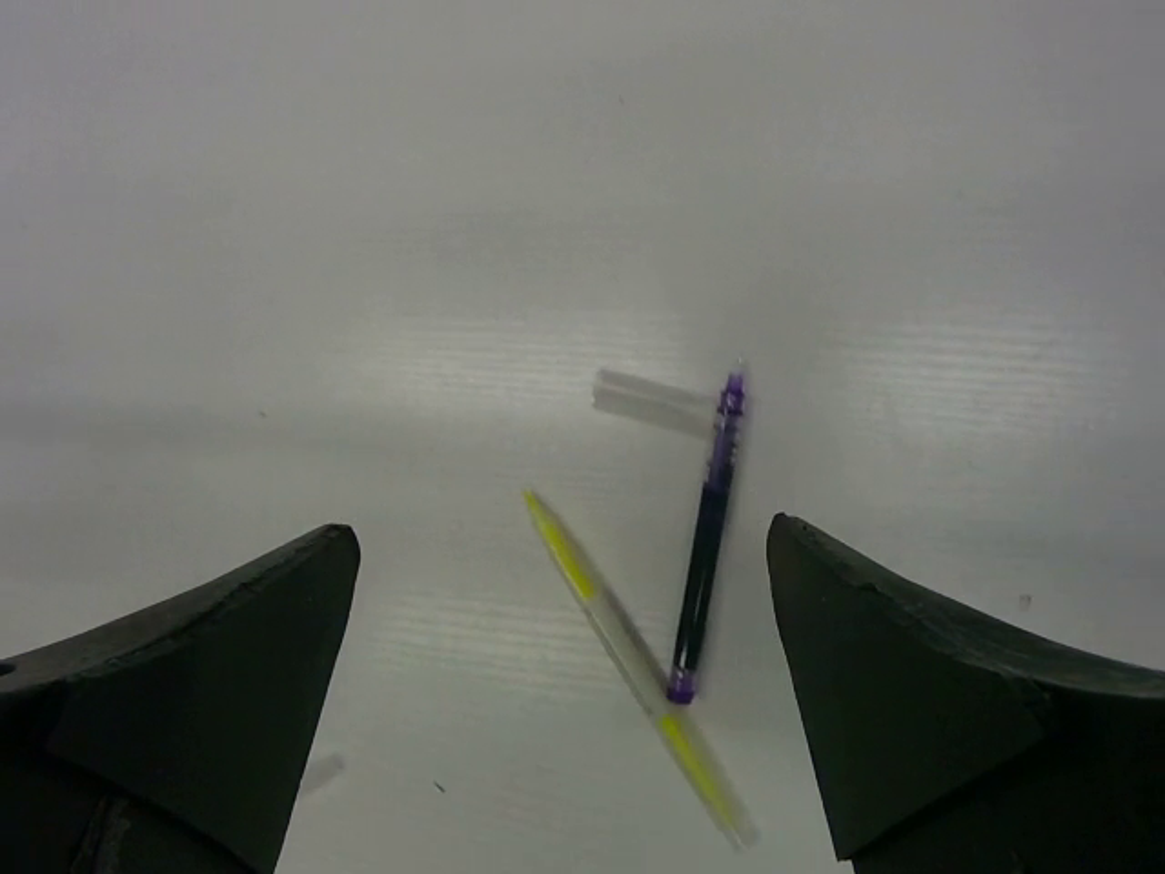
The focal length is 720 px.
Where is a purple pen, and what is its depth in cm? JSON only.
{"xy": [721, 465], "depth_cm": 24.4}
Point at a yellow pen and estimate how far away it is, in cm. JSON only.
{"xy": [612, 627], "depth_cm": 26.0}
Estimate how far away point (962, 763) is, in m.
0.073
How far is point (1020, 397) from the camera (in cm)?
22.2
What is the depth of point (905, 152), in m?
0.230
